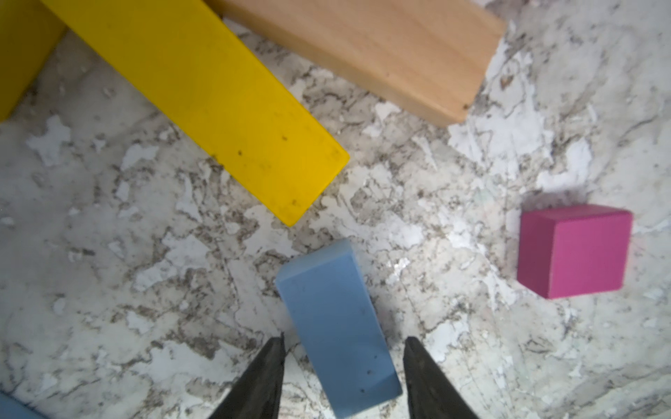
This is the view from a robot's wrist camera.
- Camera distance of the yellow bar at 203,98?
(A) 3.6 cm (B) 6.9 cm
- B
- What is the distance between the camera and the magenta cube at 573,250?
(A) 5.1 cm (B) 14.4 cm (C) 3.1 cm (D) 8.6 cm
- D
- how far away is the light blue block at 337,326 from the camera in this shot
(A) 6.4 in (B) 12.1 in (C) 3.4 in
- C
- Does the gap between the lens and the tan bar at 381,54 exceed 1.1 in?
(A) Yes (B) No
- A
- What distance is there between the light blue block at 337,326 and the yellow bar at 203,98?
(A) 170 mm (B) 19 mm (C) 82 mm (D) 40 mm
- C
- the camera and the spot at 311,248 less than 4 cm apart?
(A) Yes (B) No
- B
